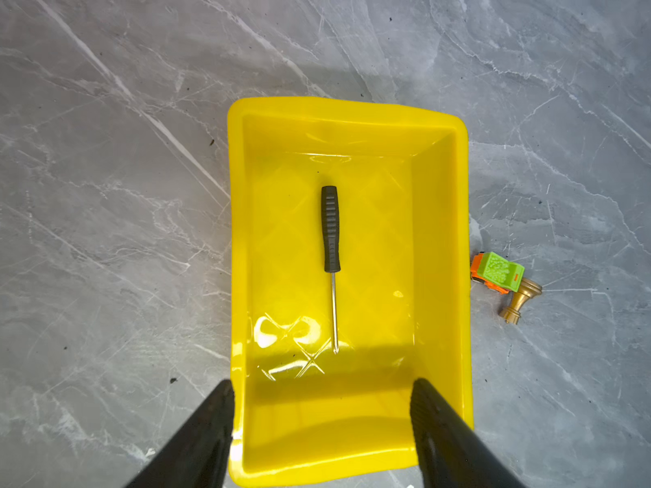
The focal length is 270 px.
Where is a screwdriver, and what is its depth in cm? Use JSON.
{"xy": [330, 209], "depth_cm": 24.8}
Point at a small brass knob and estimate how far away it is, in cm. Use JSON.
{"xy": [531, 288], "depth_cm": 27.8}
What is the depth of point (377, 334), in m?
0.27
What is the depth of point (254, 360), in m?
0.25
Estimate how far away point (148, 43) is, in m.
0.24
